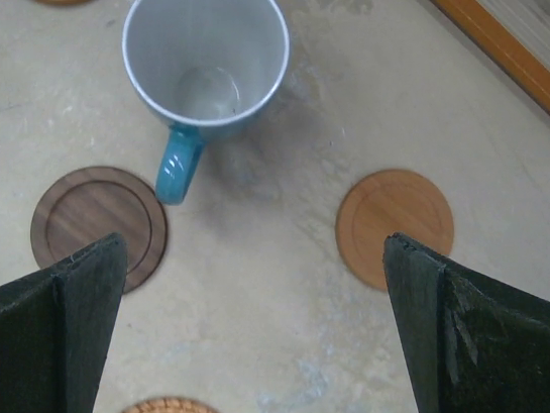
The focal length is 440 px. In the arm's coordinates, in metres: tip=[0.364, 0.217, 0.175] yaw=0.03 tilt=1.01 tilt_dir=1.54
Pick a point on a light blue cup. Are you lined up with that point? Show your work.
Light blue cup: at (205, 27)
Spot straight below the gripper: (232, 242)
Error right in the image ≈ -0.021 m
Error up in the image ≈ 0.130 m
Image right, in the arm's axes = (cos(yaw), sin(yaw)) = (cos(0.03), sin(0.03)) = (1.000, 0.030)
Image up, in the arm's axes = (-sin(yaw), cos(yaw)) = (-0.030, 1.000)
Move = error right × image right + error up × image up = -0.021 × (1.000, 0.030) + 0.130 × (-0.030, 1.000) = (-0.025, 0.129) m
Goal = tip + move = (0.364, 0.217) + (-0.025, 0.129) = (0.339, 0.346) m
Length of the move = √((-0.025)² + 0.129²) = 0.131 m
Lined up (within 0.02 m)? 0.131 ≥ 0.02, so no
